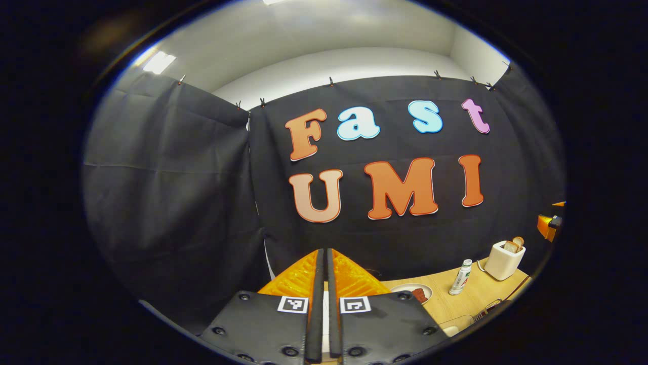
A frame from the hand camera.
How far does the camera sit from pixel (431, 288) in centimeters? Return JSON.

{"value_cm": 45.6}

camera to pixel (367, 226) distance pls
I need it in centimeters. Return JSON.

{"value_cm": 78.5}

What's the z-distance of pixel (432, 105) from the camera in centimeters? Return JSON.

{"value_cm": 69.4}

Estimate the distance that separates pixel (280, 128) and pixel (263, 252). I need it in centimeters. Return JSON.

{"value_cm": 98.7}

